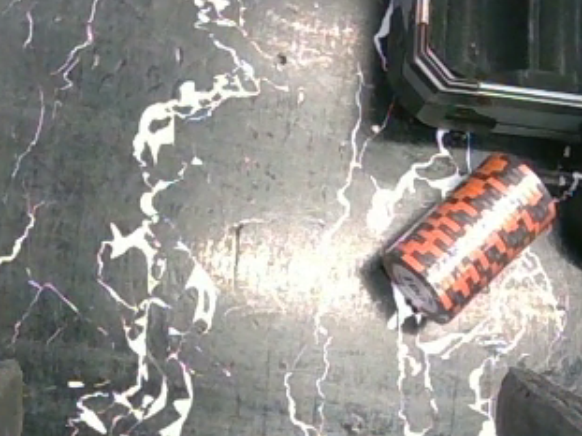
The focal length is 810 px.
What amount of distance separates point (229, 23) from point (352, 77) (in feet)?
0.201

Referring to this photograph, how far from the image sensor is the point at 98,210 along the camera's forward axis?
34.7cm

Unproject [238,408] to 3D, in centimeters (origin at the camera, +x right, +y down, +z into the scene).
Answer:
(-2.2, 8.1, 33.8)

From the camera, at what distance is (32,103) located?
35.2cm

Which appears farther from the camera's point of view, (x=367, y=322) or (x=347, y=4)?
(x=347, y=4)

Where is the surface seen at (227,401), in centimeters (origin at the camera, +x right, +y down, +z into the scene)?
(-2.7, 7.8, 33.9)

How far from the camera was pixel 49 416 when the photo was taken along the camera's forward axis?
0.326 metres

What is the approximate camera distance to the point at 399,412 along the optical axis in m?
0.349

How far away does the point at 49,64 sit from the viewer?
0.357 meters

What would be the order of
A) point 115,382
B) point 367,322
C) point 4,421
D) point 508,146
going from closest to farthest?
1. point 4,421
2. point 115,382
3. point 367,322
4. point 508,146

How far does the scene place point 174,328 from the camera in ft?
1.121

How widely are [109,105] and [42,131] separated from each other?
0.102 feet

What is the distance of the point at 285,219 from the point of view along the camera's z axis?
0.359m

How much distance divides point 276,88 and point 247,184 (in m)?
0.046

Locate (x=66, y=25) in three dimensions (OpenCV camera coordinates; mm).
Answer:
(-99, -84, 362)

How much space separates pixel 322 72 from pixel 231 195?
72 millimetres

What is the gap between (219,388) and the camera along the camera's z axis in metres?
0.339

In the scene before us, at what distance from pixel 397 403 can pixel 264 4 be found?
0.622 feet

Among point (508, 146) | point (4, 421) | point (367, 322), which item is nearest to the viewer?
point (4, 421)

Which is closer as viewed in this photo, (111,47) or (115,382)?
(115,382)

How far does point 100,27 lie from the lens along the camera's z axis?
0.364 meters

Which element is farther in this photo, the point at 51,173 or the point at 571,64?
the point at 571,64

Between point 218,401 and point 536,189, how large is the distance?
6.26 inches
